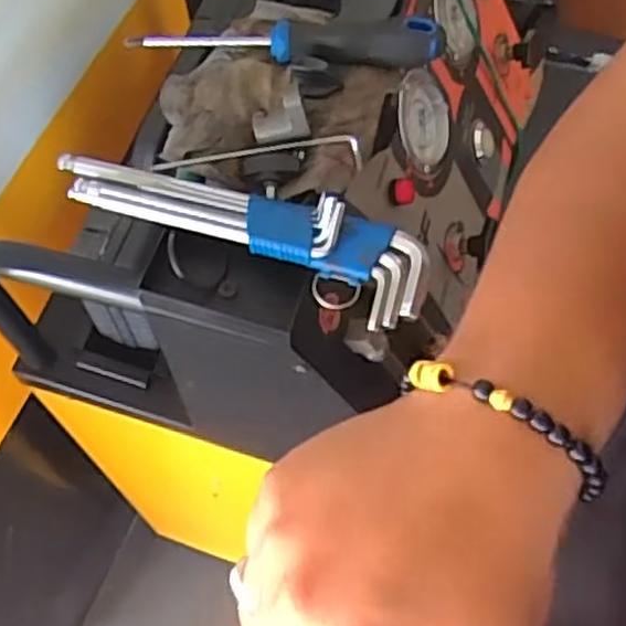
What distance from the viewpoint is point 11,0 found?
75.4 cm

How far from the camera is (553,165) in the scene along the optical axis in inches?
13.26

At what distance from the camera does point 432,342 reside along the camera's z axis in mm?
555

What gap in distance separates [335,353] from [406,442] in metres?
0.226

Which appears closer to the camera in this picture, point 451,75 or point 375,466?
point 375,466

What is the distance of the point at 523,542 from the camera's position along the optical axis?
0.248 meters

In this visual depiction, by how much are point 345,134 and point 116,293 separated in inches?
6.67

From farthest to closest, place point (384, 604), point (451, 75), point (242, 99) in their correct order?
point (451, 75), point (242, 99), point (384, 604)

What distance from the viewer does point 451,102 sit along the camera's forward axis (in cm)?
61.8

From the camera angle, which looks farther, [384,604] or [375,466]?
[375,466]

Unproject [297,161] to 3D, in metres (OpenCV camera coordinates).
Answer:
(-0.010, -0.092, 0.462)

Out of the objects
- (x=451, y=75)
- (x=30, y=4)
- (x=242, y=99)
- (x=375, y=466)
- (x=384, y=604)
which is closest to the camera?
(x=384, y=604)

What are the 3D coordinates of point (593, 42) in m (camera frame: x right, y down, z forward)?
(0.592, -0.581, 1.670)

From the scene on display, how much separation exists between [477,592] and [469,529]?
0.017 meters

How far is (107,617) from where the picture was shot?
50.54 inches

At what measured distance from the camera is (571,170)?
12.77 inches

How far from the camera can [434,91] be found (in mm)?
579

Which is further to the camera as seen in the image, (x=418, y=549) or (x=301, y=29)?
(x=301, y=29)

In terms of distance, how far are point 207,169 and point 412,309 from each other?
0.148 metres

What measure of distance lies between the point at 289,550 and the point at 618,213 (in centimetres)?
17.2

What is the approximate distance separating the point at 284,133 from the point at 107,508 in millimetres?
941

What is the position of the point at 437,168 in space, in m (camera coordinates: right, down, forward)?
(0.092, -0.110, 0.587)

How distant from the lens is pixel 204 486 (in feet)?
2.785
